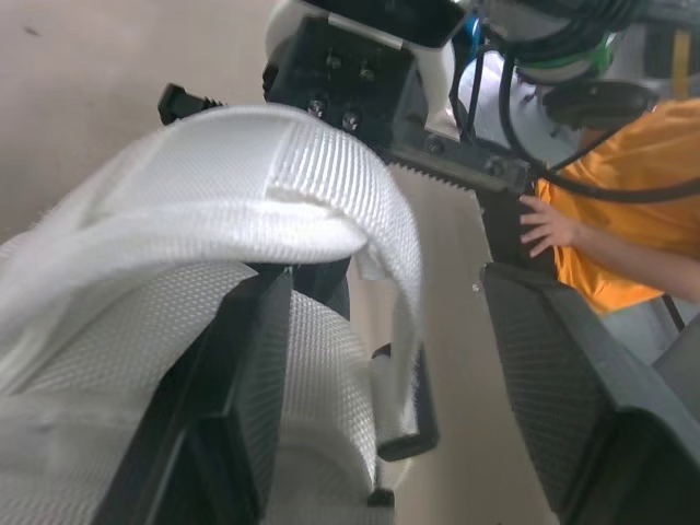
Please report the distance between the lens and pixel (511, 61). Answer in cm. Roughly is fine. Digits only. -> 23
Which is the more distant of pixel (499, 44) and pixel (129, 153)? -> pixel (499, 44)
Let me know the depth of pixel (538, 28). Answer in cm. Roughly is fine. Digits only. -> 20
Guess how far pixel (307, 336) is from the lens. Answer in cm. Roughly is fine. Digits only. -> 10
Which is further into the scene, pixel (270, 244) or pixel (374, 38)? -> pixel (374, 38)
